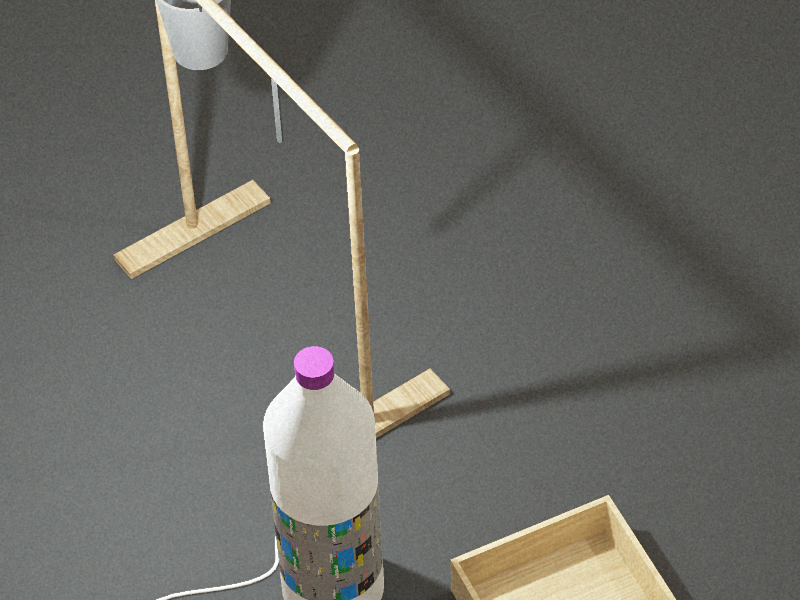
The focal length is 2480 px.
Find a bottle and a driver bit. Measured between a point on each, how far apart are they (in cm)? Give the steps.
Bottle: at (324, 485), depth ≈ 193.9 cm
Driver bit: at (277, 111), depth ≈ 204.5 cm
Gap across the image ≈ 30.4 cm
Depth gap = 204.5 - 193.9 = 10.6 cm
Straight-line distance = √(gap across the image² + depth gap²) = √(30.4² + 10.6²) = 32.2 cm
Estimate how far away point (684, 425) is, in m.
2.227
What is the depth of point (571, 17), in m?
2.566
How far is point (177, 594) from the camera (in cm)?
212.3
